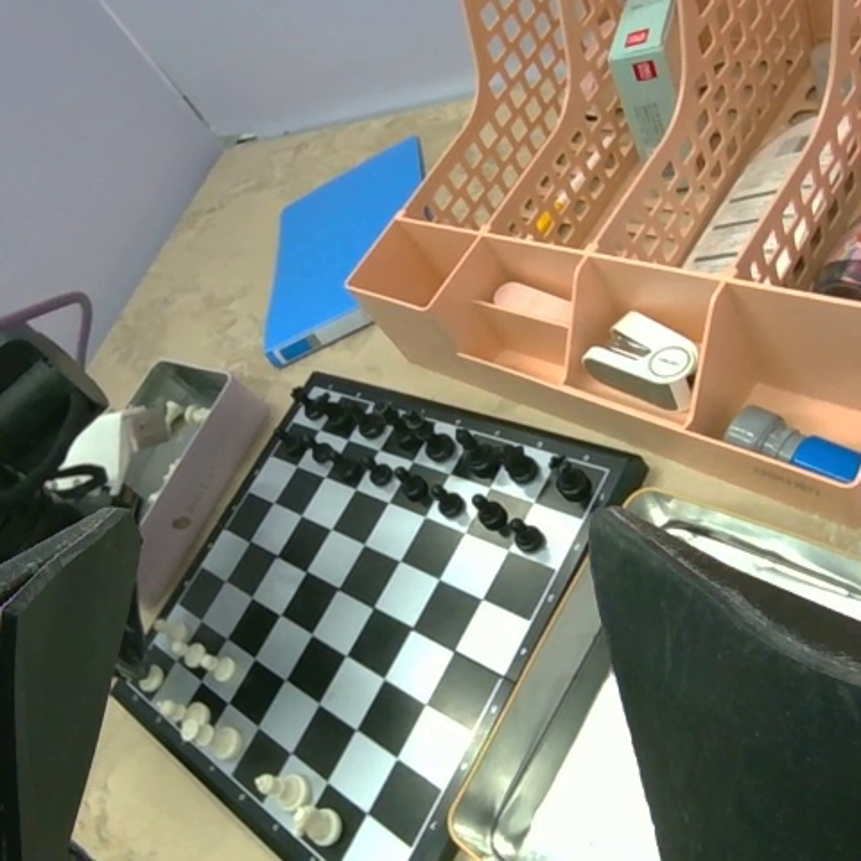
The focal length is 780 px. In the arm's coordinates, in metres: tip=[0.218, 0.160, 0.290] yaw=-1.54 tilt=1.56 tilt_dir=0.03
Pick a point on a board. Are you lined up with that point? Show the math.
Board: pixel (359, 539)
Where the gripper would land, going straight down: (704, 813)
Gap right in the image ≈ -0.165 m
Gap up in the image ≈ 0.181 m
Image right, in the arm's axes = (cos(yaw), sin(yaw)) = (cos(-1.54), sin(-1.54)) = (0.031, -1.000)
Image up, in the arm's axes = (-sin(yaw), cos(yaw)) = (1.000, 0.031)
Move = gap right × image right + gap up × image up = -0.165 × (0.031, -1.000) + 0.181 × (1.000, 0.031) = (0.176, 0.171) m
New position = tip + move = (0.218, 0.160) + (0.176, 0.171) = (0.394, 0.331) m
Distance to move = √(0.176² + 0.171²) = 0.245 m
Lined up (within 0.02 m)? 0.245 ≥ 0.02, so no
